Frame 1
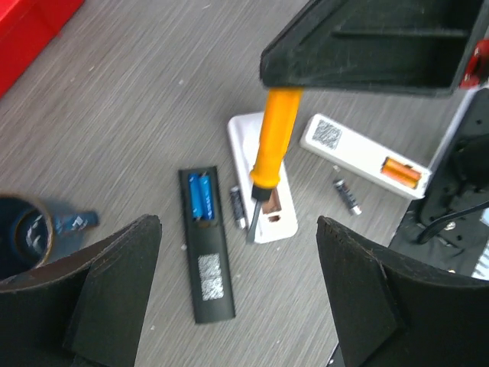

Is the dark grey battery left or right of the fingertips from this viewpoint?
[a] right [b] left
a
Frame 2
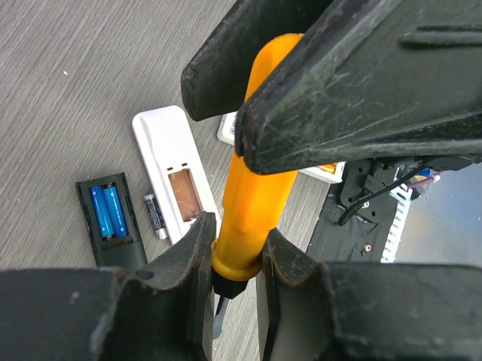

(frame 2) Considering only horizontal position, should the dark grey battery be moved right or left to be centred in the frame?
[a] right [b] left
a
